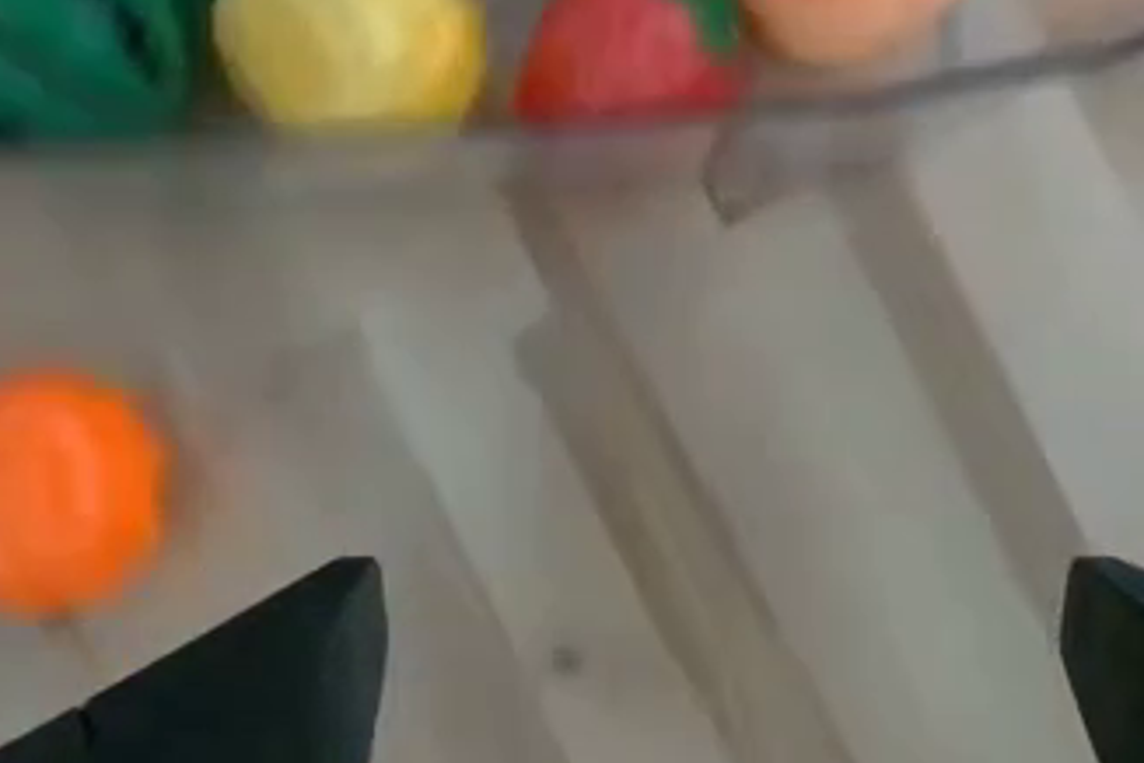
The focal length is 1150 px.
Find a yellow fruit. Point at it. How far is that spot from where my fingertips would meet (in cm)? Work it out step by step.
Where the fingertips would meet: at (763, 610), depth ≈ 10.9 cm
Yellow fruit: at (348, 19), depth ≈ 21.7 cm
Forward = object depth - fingertip depth = 21.7 - 10.9 = 10.8 cm
Right of the fingertips ≈ -6.9 cm
Down from the fingertips ≈ -9.4 cm
Total distance = √(forward² + right² + down²) = √(10.8² + (-6.9)² + (-9.4)²) = 15.9 cm
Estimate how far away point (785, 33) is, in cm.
23.9
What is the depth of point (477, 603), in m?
0.265
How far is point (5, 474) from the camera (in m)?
0.229
